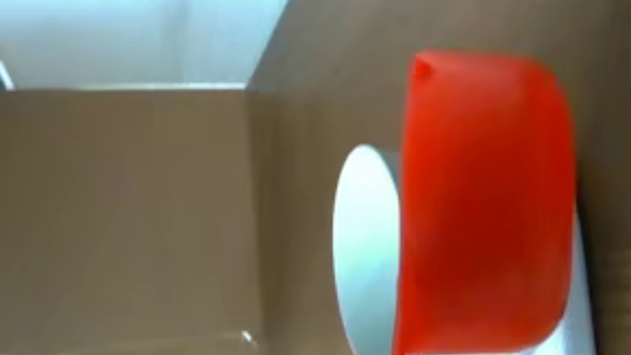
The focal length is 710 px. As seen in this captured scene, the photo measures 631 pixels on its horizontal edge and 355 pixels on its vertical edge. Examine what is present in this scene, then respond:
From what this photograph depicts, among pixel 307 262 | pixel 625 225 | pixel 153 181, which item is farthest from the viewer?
pixel 153 181

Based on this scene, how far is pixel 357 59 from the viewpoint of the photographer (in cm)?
64.8

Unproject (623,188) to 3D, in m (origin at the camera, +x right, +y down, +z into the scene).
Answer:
(0.135, 0.005, 0.295)

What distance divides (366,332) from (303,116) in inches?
18.77

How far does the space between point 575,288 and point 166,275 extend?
919 mm

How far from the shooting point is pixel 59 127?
1.172 m

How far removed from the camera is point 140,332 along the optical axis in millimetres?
1128

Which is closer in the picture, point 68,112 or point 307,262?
point 307,262

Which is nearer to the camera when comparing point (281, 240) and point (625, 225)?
point (625, 225)

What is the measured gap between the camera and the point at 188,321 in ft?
3.752

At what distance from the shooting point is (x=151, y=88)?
1.210 meters

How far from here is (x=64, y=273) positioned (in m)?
1.124

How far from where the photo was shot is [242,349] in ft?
3.768

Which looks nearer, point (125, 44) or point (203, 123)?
point (125, 44)

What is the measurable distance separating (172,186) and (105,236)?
0.419 feet

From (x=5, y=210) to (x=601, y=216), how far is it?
1011mm

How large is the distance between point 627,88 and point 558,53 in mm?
58

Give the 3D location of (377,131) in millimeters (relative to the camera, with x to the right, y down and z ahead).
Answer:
(55, -39, 601)

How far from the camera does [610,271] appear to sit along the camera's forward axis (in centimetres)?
30.4

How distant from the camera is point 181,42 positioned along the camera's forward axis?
1.037 m

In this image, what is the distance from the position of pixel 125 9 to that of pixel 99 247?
1.300ft

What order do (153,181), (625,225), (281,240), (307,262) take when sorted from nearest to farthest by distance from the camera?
(625,225)
(307,262)
(281,240)
(153,181)

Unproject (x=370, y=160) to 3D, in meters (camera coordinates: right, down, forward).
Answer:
(0.031, -0.009, 0.380)
